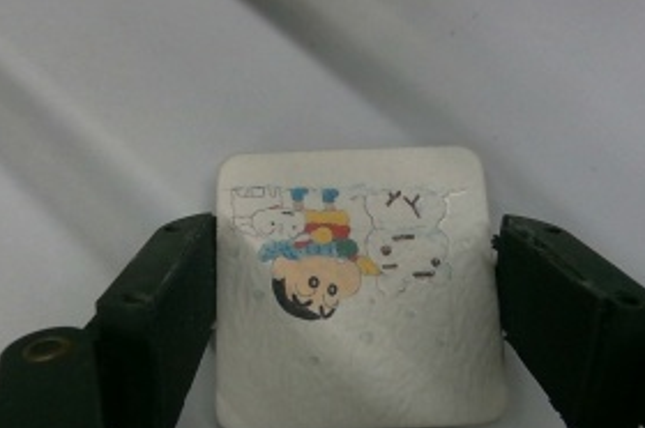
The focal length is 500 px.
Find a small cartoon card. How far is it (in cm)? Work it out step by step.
Location: (360, 339)
Edge pixels: (217, 295), (493, 284)
Size in pixels = √((493 − 217)² + (295 − 284)²) = 276 px
Physical size ≈ 5.0 cm
Depth = focal length × physical size / size in pixels = 500 × 5.0 / 276 = 9.1 cm
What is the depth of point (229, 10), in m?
0.13
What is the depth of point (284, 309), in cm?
8.9
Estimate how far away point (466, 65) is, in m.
0.12
